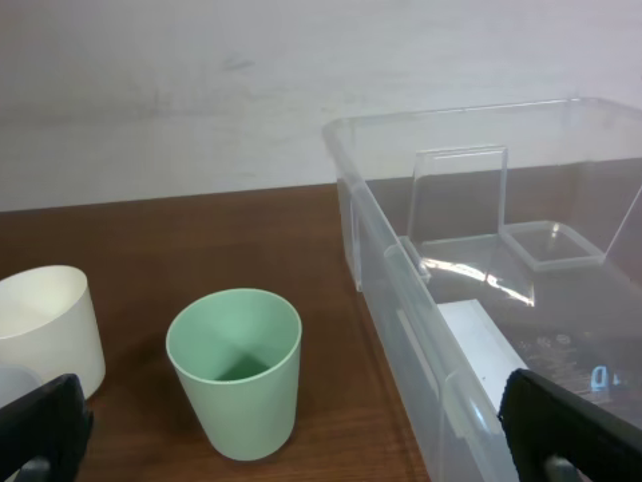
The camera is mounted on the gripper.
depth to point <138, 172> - 0.59 m
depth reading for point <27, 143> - 0.56 m
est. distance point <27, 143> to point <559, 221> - 0.66 m
